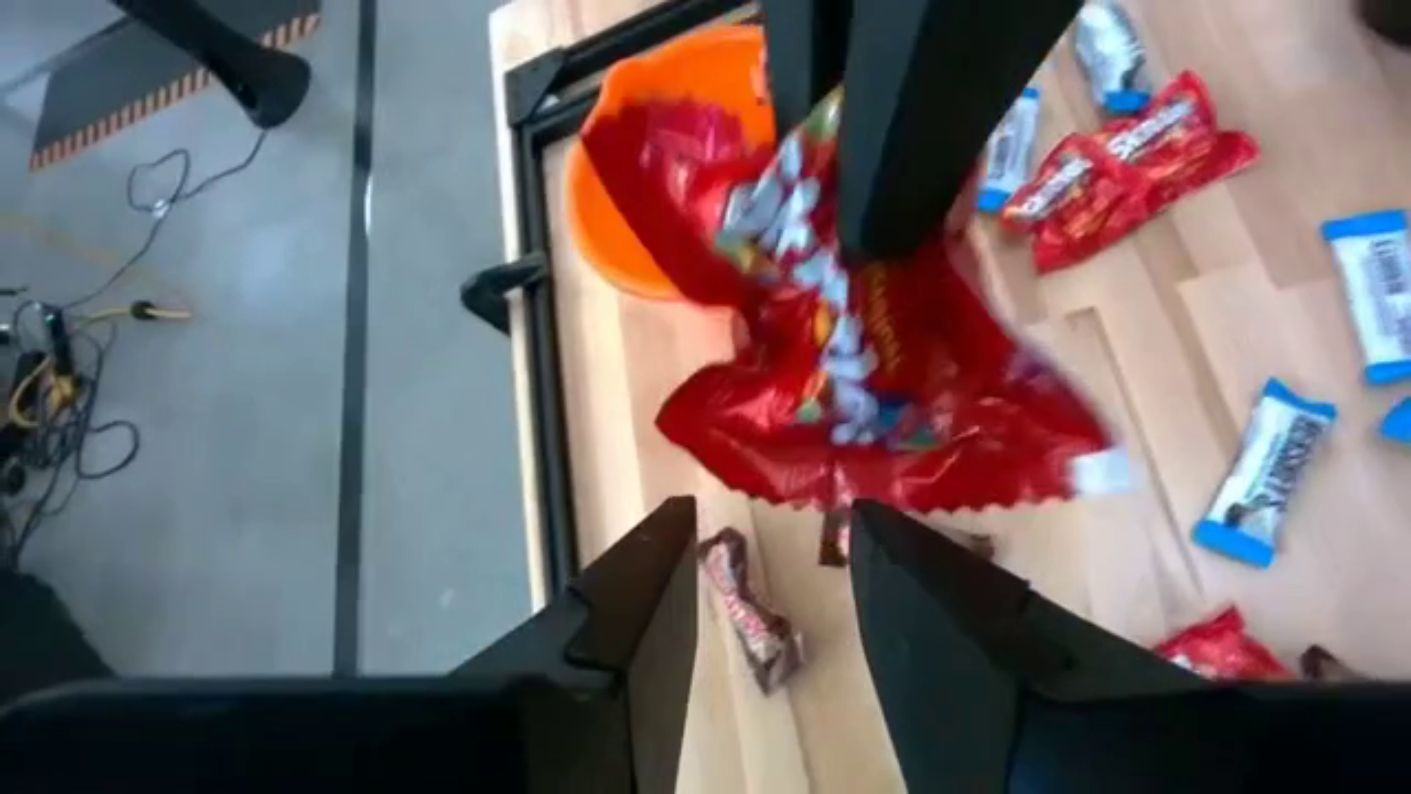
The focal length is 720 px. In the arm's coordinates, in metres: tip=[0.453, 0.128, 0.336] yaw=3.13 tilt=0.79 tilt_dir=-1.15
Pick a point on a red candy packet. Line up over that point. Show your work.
Red candy packet: at (878, 398)
Going straight down, the gripper lands at: (969, 626)
Gap right in the picture ≈ 0.019 m (measured parallel to the ground, though from here the point appears left of the landing spot)
Gap up in the picture ≈ 0.014 m
Picture right, in the arm's axes = (cos(yaw), sin(yaw)) = (cos(3.13), sin(3.13)) = (-1.000, 0.012)
Picture up, in the arm's axes = (-sin(yaw), cos(yaw)) = (-0.012, -1.000)
Move = gap right × picture right + gap up × picture up = 0.019 × (-1.000, 0.012) + 0.014 × (-0.012, -1.000) = (-0.019, -0.014) m
New position = tip + move = (0.453, 0.128) + (-0.019, -0.014) = (0.434, 0.114) m
Length of the move = √((-0.019)² + (-0.014)²) = 0.024 m
Lined up before the move (within 0.02 m)? 0.024 ≥ 0.02, so no
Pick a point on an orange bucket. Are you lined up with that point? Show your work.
Orange bucket: at (697, 67)
Going straight down, the gripper lands at: (969, 626)
Gap right in the picture ≈ -0.106 m
Gap up in the picture ≈ 0.319 m
Picture right, in the arm's axes = (cos(yaw), sin(yaw)) = (cos(3.13), sin(3.13)) = (-1.000, 0.012)
Picture up, in the arm's axes = (-sin(yaw), cos(yaw)) = (-0.012, -1.000)
Move = gap right × picture right + gap up × picture up = -0.106 × (-1.000, 0.012) + 0.319 × (-0.012, -1.000) = (0.102, -0.320) m
New position = tip + move = (0.453, 0.128) + (0.102, -0.320) = (0.555, -0.192) m
Length of the move = √(0.102² + (-0.320)²) = 0.336 m
Lined up (within 0.02 m)? 0.336 ≥ 0.02, so no
